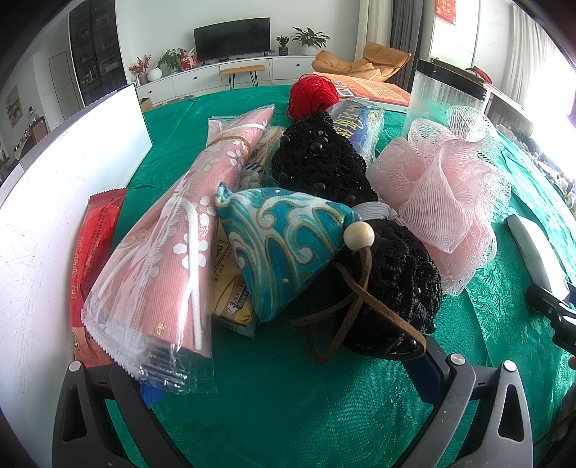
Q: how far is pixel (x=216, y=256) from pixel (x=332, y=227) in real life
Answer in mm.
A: 61 millimeters
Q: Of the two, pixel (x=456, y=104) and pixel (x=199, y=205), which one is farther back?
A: pixel (x=456, y=104)
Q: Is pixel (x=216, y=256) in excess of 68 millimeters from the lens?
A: yes
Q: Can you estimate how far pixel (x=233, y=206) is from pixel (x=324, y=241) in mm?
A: 36 millimeters
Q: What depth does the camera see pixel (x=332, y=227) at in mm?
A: 75 millimeters
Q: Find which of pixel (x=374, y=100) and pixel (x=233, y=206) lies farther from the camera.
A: pixel (x=374, y=100)
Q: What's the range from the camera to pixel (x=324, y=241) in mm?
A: 75 millimeters
